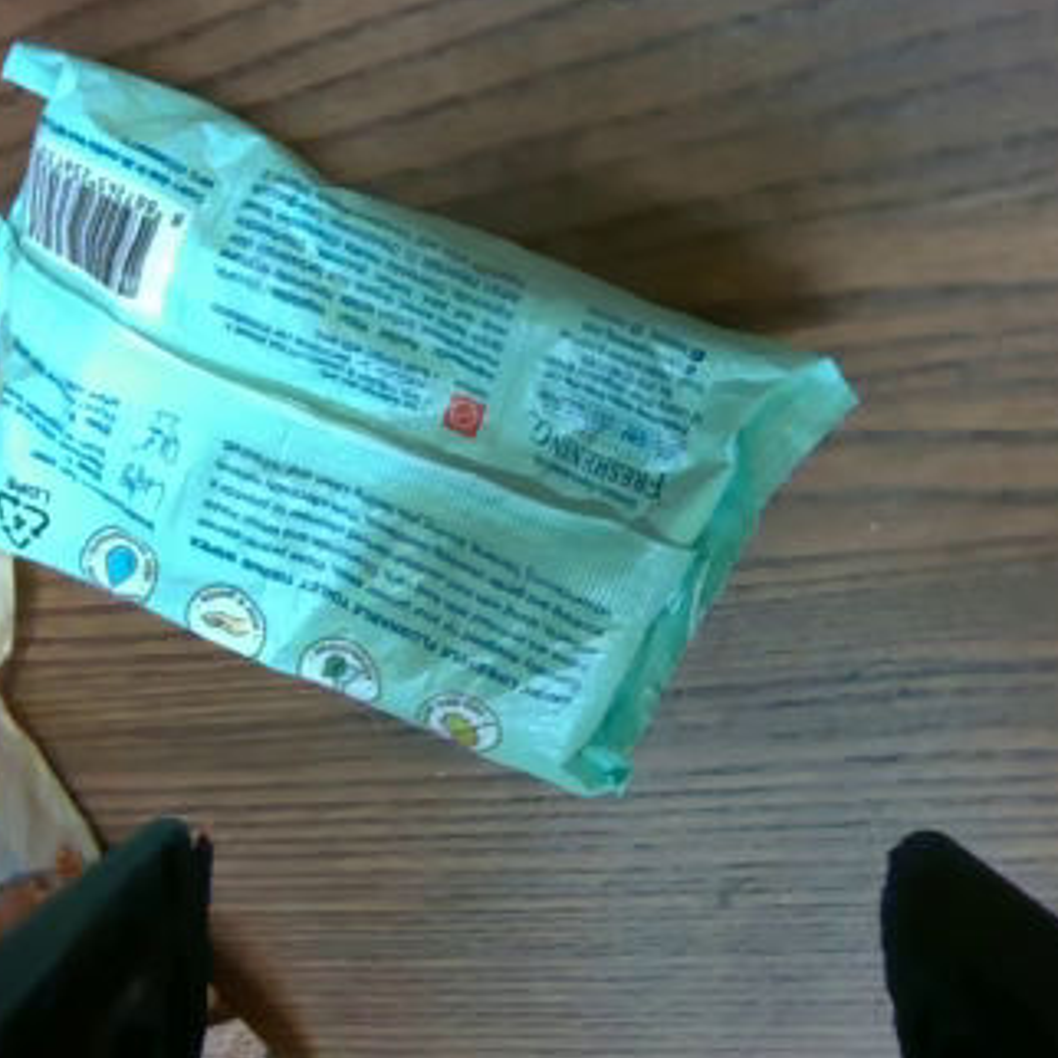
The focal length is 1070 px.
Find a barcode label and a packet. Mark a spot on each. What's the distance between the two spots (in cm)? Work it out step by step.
Barcode label: at (103, 221), depth ~ 14.4 cm
Packet: at (343, 432), depth ~ 15.0 cm
Gap across the image ~ 4.2 cm
Depth gap = 15.0 - 14.4 = 0.6 cm
Straight-line distance = sqrt(gap across the image**2 + depth gap**2) = sqrt(4.2**2 + 0.6**2) = 4.2 cm
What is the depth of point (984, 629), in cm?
17.2
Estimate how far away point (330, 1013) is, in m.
0.214
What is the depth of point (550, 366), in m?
0.145
